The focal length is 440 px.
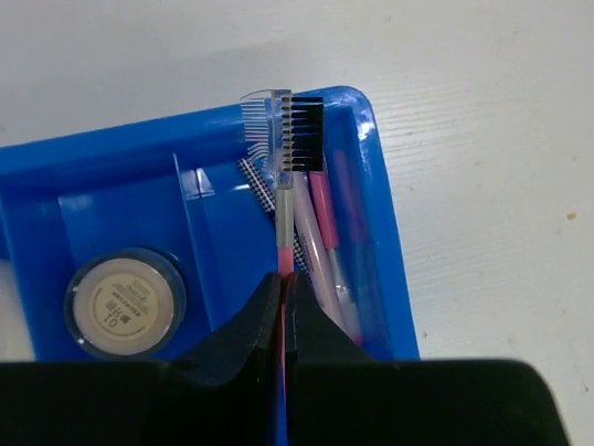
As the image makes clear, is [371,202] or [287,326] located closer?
[287,326]

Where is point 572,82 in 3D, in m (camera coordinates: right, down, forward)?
(0.184, -0.094, 0.286)

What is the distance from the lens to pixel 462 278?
0.936 feet

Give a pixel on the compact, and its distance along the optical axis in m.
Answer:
(125,307), 0.236 m

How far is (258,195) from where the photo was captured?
267mm

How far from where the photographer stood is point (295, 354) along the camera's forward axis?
3.07 inches

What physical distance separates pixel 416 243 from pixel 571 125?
0.434 feet

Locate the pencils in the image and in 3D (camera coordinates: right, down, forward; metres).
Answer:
(328, 243), at (0.019, 0.012, 0.260)

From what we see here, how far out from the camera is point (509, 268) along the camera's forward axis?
288 mm

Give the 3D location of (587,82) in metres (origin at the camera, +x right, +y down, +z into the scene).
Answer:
(0.195, -0.094, 0.287)

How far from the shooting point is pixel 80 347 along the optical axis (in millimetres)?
241

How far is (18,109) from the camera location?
0.256 metres

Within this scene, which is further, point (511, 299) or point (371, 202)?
point (511, 299)

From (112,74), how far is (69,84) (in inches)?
1.01

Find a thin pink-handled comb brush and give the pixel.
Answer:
(287, 177)

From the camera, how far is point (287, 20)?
0.878 feet

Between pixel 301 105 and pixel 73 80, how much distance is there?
19.5cm

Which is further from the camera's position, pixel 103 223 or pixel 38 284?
pixel 103 223

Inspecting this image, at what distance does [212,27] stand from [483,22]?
6.79 inches

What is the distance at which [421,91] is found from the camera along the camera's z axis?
0.277 m
